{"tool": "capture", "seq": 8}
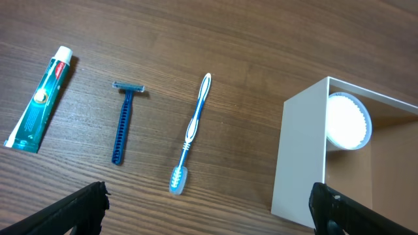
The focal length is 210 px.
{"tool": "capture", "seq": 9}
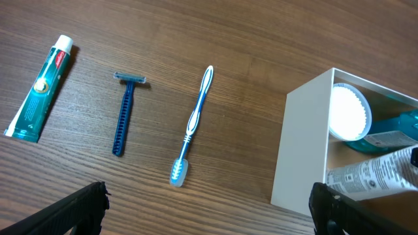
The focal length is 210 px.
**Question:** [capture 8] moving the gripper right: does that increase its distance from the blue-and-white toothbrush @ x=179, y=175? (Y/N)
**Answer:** Y

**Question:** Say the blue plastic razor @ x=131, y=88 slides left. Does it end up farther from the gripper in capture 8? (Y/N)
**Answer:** Y

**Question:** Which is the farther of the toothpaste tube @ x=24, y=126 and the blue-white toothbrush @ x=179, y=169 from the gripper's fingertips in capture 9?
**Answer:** The toothpaste tube

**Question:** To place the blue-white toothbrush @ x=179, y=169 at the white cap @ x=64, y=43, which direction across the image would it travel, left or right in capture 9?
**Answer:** Left

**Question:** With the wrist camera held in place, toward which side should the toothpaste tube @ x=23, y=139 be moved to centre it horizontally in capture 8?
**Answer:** Right

